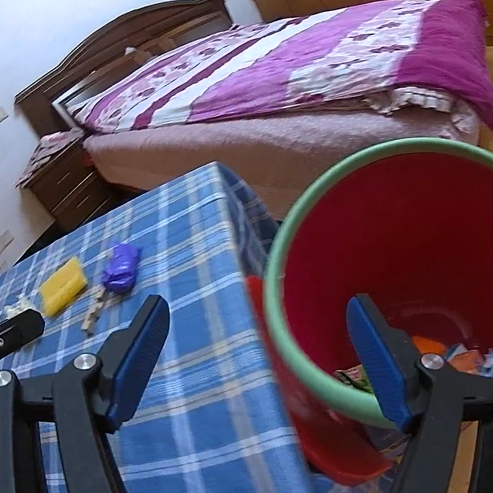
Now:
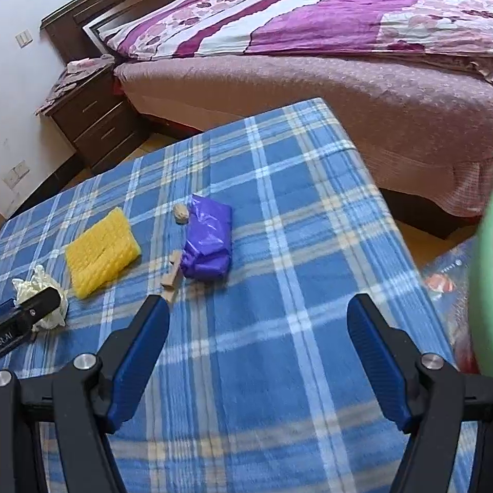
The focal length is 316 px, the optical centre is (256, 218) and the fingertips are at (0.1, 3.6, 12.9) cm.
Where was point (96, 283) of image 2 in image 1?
[60, 305]
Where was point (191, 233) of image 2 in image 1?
[110, 264]
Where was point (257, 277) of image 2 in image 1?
[147, 287]
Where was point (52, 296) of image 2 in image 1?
[33, 315]
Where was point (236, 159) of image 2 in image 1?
[149, 216]
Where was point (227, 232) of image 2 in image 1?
[134, 262]
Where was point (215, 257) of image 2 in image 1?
[122, 277]
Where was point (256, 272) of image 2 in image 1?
[147, 284]
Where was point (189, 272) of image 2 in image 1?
[109, 288]
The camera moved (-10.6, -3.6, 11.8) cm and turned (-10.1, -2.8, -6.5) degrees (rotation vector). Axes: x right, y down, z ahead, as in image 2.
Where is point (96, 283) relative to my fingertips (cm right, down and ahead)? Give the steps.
Same point in image 1: (60, 305)
Lens distortion: too large to triangulate
Depth ~ 25.0 cm
Right of the camera ~ -14.2 cm
Down from the camera ~ 5.8 cm
Offset = (right, down, depth) - fingertips = (-14.2, 5.8, 25.0) - (0.1, 3.6, 12.9) = (-14.3, 2.2, 12.1) cm
If I closed now, would that point be between the fingertips? no
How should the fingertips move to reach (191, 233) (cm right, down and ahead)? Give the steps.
Same point in image 1: (110, 264)
Lens distortion: too large to triangulate
Depth ~ 22.5 cm
Right of the camera ~ -4.8 cm
Down from the camera ~ 1.1 cm
Offset = (right, down, depth) - fingertips = (-4.8, 1.1, 22.5) - (0.1, 3.6, 12.9) = (-4.9, -2.5, 9.6) cm
If I closed now, would that point be between the fingertips? no
